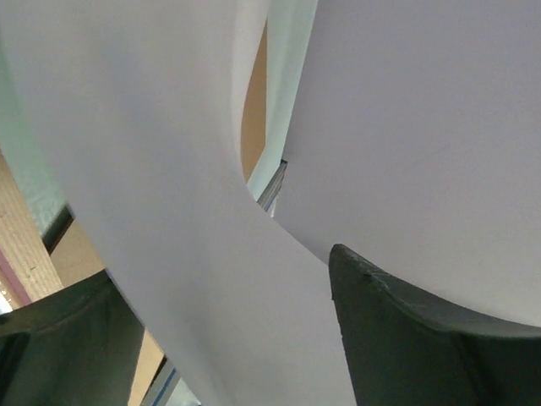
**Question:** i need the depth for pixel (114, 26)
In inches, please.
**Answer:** 6.1

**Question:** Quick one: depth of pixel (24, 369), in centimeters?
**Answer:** 5.8

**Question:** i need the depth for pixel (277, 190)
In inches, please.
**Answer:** 34.8

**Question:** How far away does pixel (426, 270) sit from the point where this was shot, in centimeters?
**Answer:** 92.4

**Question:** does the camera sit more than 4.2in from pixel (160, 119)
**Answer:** yes

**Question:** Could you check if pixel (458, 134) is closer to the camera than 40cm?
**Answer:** no

